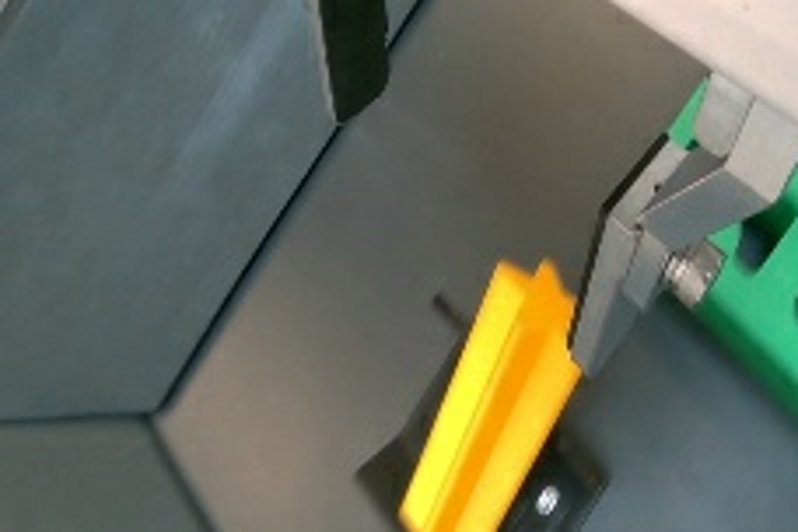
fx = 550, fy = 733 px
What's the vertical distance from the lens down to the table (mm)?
365
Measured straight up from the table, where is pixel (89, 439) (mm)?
32
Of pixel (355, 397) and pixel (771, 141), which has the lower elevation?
pixel (355, 397)
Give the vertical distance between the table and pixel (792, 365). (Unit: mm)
49
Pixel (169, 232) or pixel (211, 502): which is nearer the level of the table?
pixel (211, 502)
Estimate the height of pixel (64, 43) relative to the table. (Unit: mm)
122
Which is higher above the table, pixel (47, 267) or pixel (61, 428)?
pixel (47, 267)
